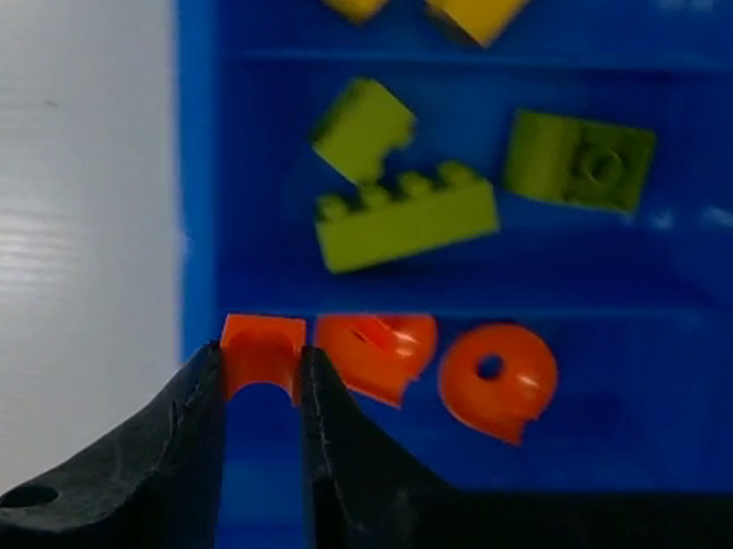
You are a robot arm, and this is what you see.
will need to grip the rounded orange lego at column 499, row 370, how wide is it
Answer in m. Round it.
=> About 0.05 m.
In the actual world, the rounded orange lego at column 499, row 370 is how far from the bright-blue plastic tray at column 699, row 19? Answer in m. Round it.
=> About 0.16 m.
